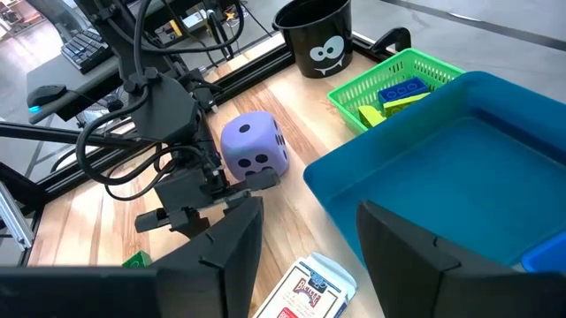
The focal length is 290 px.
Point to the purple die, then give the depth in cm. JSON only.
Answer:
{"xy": [252, 145], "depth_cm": 38.0}

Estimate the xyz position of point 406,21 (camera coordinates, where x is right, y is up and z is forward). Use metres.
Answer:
(0.989, 1.112, 2.283)

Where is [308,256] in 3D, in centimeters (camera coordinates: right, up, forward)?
(2.9, -11.2, 33.5)

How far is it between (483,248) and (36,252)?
2.239 ft

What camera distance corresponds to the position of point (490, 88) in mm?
338

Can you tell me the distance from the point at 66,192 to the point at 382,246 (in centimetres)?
72.0

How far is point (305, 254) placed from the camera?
13.28 inches

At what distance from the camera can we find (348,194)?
0.371 m

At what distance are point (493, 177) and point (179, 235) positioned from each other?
41.4cm

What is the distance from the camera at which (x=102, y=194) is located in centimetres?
55.9

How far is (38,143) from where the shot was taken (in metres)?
2.967

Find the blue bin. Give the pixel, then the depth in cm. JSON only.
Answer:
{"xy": [460, 168], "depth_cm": 34.1}

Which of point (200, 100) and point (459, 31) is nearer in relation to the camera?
point (200, 100)

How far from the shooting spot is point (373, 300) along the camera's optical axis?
282mm

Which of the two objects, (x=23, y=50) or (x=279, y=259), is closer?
(x=279, y=259)

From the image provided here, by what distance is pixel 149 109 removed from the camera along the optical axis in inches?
11.33

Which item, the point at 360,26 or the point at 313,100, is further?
the point at 360,26

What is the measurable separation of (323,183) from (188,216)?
166 millimetres

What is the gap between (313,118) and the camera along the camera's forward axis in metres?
0.495
